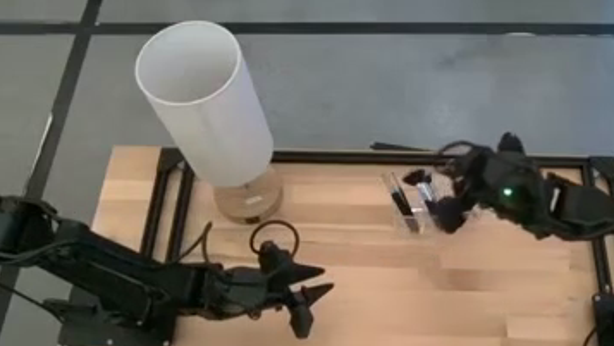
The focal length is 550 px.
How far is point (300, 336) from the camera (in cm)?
88.1
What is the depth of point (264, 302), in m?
0.88
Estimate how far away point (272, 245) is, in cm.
87.9
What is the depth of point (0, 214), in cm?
69.6
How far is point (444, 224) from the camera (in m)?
0.87
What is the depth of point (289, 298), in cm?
90.9
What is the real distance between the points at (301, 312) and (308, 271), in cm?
11.2
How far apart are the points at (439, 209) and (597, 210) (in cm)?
23.3
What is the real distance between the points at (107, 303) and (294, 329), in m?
0.31
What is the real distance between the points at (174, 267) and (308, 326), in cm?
22.2
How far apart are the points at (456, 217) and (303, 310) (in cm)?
28.4
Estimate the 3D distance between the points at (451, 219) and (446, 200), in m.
0.03
